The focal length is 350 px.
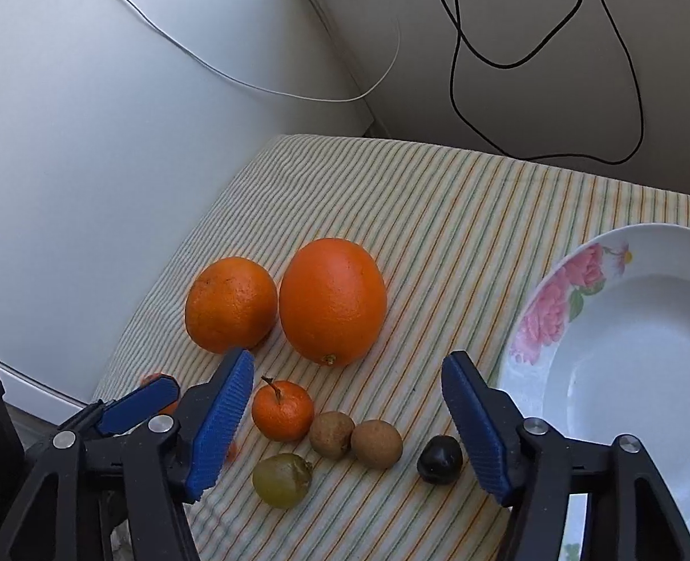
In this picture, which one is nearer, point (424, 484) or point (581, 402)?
point (581, 402)

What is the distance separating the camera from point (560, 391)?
0.444 ft

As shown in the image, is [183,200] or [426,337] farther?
[183,200]

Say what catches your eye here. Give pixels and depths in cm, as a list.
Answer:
- flowered bowl (559,316): 14.4 cm
- dark round fruit (440,460): 14.2 cm

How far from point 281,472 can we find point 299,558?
0.058 metres

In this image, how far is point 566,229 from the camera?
7.34 inches

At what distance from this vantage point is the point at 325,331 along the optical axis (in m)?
0.182

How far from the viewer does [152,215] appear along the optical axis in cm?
34.6

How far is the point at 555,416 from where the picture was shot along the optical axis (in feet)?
0.427

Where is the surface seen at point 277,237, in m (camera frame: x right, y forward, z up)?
(-0.060, 0.304, 0.037)

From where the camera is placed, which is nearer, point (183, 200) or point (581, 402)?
point (581, 402)

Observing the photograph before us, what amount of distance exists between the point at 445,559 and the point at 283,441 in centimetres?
11.3

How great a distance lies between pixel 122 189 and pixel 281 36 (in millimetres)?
283

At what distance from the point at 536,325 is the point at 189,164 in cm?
37.7

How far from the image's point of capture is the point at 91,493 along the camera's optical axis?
53 millimetres

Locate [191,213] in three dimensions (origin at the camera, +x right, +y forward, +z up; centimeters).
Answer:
(-18.2, 38.2, 7.8)

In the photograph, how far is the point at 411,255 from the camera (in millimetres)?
230

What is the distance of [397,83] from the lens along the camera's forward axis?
0.448 m
